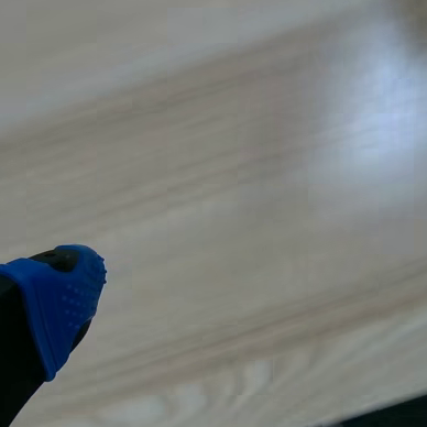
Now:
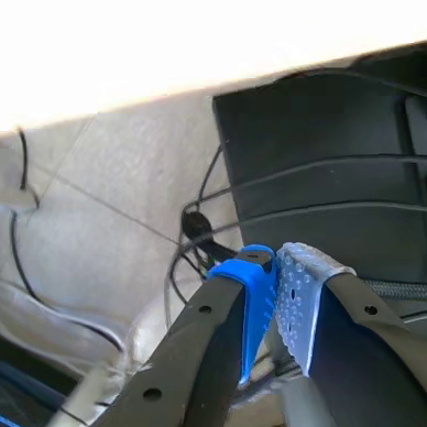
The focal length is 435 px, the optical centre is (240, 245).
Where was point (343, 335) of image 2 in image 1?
on the gripper
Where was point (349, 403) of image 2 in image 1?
on the gripper
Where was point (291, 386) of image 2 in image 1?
out of view
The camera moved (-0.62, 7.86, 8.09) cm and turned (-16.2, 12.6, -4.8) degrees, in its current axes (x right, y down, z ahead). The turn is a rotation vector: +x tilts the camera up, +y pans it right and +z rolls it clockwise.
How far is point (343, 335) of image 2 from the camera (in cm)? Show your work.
Match in image 1: it moves with the camera, so can't triangulate
Depth ≈ 9.1 cm
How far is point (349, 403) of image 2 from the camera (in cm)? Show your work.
Match in image 1: it moves with the camera, so can't triangulate
Depth ≈ 9.2 cm
